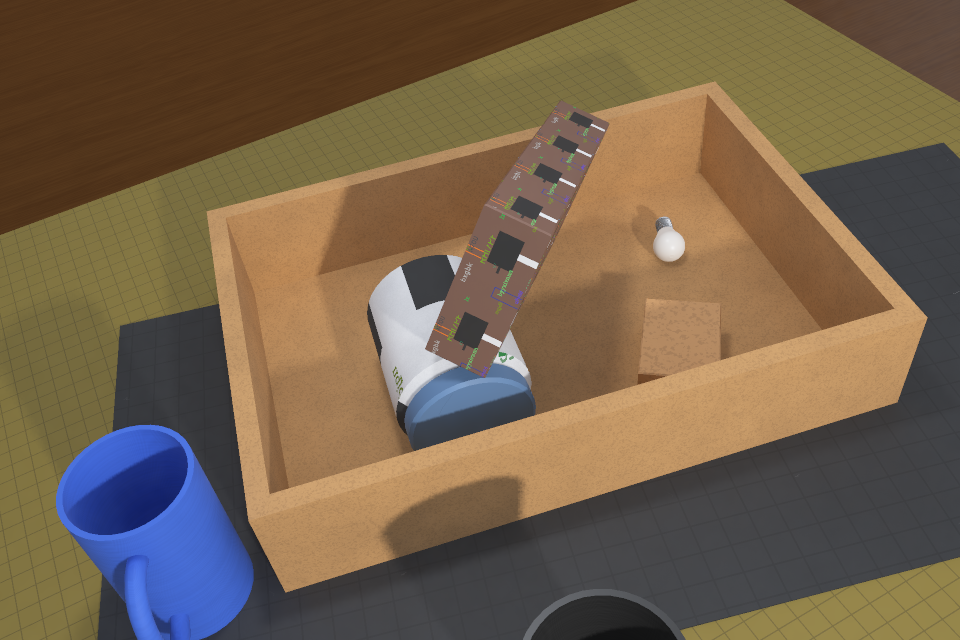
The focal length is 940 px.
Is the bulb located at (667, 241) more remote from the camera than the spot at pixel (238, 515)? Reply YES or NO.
YES
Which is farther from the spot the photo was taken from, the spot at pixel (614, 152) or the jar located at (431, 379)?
the spot at pixel (614, 152)
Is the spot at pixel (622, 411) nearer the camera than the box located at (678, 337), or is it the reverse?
the spot at pixel (622, 411)
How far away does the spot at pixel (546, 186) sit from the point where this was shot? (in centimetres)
49.5 centimetres
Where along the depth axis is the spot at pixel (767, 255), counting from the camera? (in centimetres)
66.1 centimetres
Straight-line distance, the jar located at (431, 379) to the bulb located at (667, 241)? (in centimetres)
22.6 centimetres
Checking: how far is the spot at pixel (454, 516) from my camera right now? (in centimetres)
51.9 centimetres
